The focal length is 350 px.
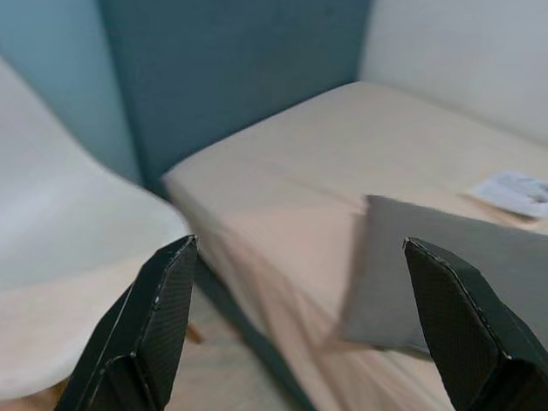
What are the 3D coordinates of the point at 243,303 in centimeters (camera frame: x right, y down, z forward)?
(-6.4, 20.6, 75.0)

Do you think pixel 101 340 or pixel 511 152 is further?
pixel 511 152

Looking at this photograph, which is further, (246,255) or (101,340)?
(246,255)

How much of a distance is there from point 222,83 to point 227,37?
4.22 inches

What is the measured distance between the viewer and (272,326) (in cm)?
68.0

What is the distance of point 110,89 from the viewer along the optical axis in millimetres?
825

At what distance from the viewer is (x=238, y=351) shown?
93.9 centimetres

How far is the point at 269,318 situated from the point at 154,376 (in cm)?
63.7

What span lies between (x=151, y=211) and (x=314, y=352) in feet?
1.379

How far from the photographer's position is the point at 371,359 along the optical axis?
52.2 centimetres

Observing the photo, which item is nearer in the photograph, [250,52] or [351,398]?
[351,398]

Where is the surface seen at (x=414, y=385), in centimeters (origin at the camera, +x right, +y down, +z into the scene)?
(19.5, 24.9, 49.1)

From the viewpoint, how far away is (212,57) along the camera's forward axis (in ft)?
2.759

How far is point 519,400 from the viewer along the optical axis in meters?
0.067

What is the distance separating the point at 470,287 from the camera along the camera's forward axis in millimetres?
82

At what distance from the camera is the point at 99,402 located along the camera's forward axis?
0.205ft

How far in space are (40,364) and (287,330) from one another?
38.1 cm

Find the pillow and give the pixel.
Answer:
(387, 280)
